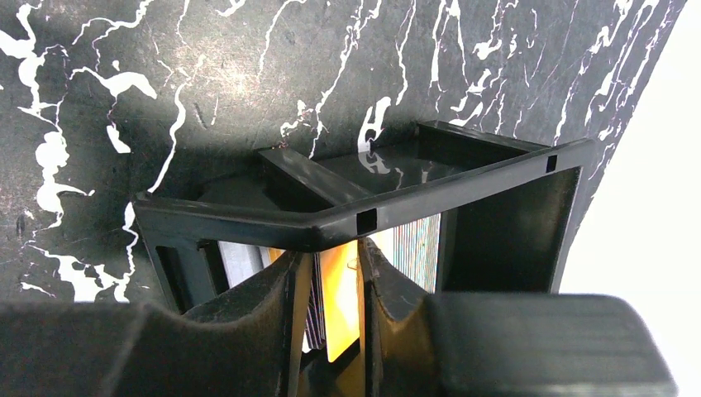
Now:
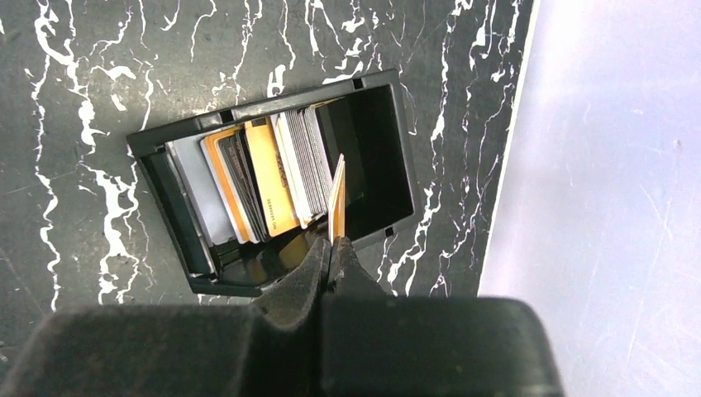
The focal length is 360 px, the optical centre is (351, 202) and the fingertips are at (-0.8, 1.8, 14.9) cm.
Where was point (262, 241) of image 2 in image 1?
[315, 348]
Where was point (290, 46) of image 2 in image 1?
[404, 70]
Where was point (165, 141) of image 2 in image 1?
[219, 240]
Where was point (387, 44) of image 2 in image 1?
[515, 82]
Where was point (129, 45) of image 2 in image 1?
[153, 35]
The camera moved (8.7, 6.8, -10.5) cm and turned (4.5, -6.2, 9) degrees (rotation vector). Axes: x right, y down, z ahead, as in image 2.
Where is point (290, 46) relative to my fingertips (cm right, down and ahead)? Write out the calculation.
Match in image 1: (404, 70)
Lens distortion: small
With the camera's turn undone = (404, 70) rotated by (-4.5, 6.2, -9) degrees = (423, 89)
Shift in x = 423 - 290 = 133 px
Pixels from centre = 423 - 351 = 72 px
Depth = (focal length × move right - pixels from centre × move ahead) / shift = (360 × 8.7 - 72 × (-10.5)) / 133 = (3132 - (-756)) / 133 = 3888 / 133 = 29.2 cm
Right of the camera = (x - centre x) × depth / focal length = (290 - 351) × 29.2 / 360 = -4.9 cm
Down from the camera = (y - centre y) × depth / focal length = (46 - 202) × 29.2 / 360 = -12.7 cm
From the fingertips = (right, down, depth) - fingertips = (-4.9, -12.7, 29.2) - (-0.8, 1.8, 14.9) = (-4.1, -14.5, 14.3) cm
Between the fingers? no
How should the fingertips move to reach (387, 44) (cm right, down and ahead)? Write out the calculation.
Match in image 1: (515, 82)
Lens distortion: small
With the camera's turn undone = (515, 82) rotated by (-4.5, 6.2, -9) degrees = (540, 79)
Shift in x = 540 - 387 = 153 px
Pixels from centre = 540 - 351 = 189 px
Depth = (focal length × move right - pixels from centre × move ahead) / shift = (360 × 8.7 - 189 × (-10.5)) / 153 = (3132 - (-1984.5)) / 153 = 5116.5 / 153 = 33.4 cm
Right of the camera ≈ 3.4 cm
Down from the camera ≈ -14.8 cm
From the fingertips = (right, down, depth) - fingertips = (3.4, -14.8, 33.4) - (-0.8, 1.8, 14.9) = (4.2, -16.6, 18.5) cm
Between the fingers? no
